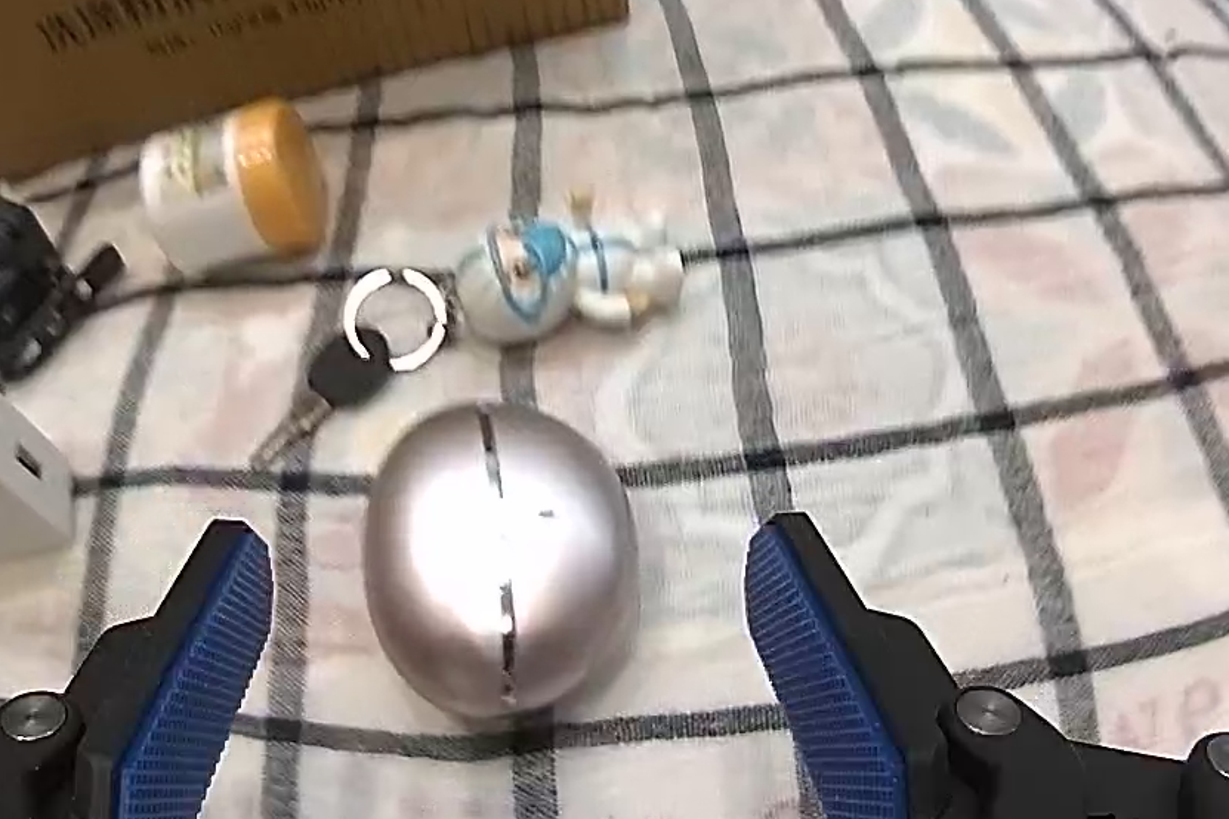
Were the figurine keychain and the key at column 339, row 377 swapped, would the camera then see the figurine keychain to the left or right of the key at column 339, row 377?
left

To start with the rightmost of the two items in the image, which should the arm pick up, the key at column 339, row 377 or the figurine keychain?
the figurine keychain

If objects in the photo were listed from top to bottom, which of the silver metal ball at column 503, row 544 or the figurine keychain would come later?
the silver metal ball

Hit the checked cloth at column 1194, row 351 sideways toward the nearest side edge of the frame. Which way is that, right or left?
right

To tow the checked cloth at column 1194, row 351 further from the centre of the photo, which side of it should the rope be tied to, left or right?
right

